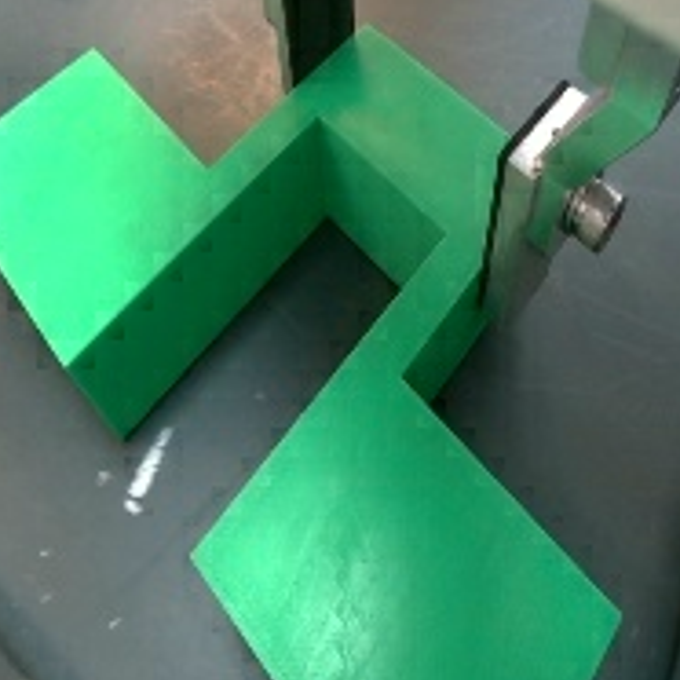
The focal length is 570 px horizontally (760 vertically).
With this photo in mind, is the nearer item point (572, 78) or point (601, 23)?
point (601, 23)

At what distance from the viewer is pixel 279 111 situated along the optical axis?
15.5 cm

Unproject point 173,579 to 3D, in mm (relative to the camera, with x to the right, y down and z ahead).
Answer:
(-37, 40, 133)

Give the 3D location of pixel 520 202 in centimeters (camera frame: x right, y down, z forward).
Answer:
(3.6, -2.1, 11.1)

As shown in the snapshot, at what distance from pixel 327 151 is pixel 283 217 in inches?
0.74

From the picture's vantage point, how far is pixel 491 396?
0.14 m

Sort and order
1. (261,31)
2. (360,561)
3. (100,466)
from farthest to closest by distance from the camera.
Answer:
(261,31)
(100,466)
(360,561)

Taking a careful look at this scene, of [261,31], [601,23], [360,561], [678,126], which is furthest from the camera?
[261,31]

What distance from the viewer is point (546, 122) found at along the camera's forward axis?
0.363 feet

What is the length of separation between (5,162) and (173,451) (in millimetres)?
74

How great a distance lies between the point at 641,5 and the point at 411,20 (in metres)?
0.15

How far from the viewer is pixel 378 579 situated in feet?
0.35

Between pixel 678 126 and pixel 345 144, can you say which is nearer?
pixel 345 144

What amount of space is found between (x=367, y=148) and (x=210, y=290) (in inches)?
1.99

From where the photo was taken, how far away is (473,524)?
0.11 metres

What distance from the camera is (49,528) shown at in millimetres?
139

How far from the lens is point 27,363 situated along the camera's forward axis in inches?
6.12

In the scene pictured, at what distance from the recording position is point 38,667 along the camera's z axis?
0.419ft

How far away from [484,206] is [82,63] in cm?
11.9

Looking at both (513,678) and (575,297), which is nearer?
(513,678)

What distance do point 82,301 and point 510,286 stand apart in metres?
0.10

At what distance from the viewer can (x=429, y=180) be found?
0.14 m

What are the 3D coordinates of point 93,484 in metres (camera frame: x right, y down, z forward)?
(-0.059, 0.026, 0.142)
